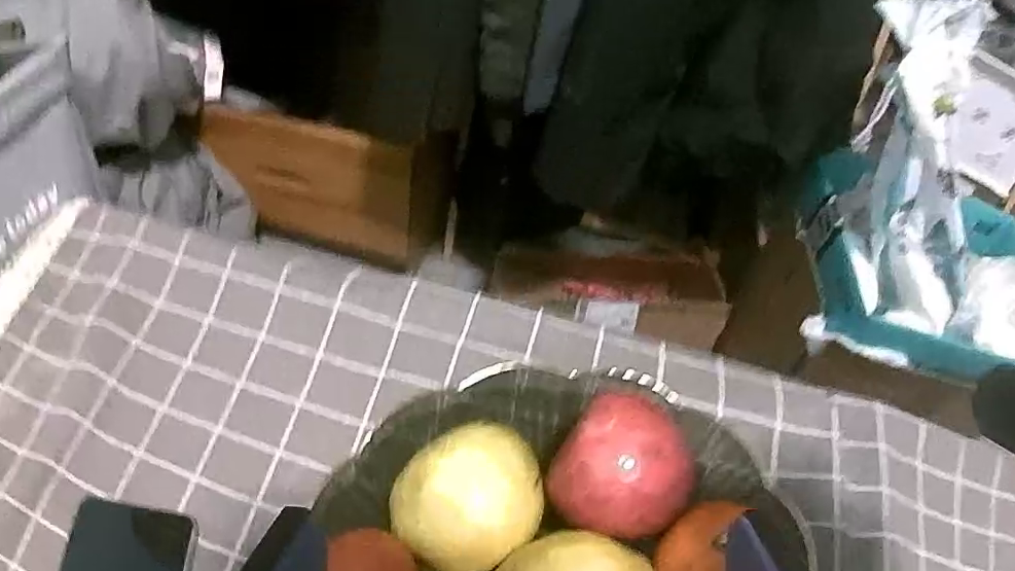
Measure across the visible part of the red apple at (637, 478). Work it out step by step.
Physical size ~ 6.5 cm
Edge pixels: (570, 433), (683, 509)
Size in the image = sqrt((683 - 570)**2 + (509 - 433)**2) = 136 px
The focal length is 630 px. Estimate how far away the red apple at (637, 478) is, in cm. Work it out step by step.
Depth = focal length * physical size / size in the image = 630 * 6.5 / 136 = 30.1 cm
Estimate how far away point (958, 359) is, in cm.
50.4
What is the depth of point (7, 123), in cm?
30.8
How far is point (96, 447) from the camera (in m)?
0.30
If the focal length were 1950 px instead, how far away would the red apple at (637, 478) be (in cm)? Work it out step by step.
Depth = focal length * physical size / size in the image = 1950 * 6.5 / 136 = 93.2 cm
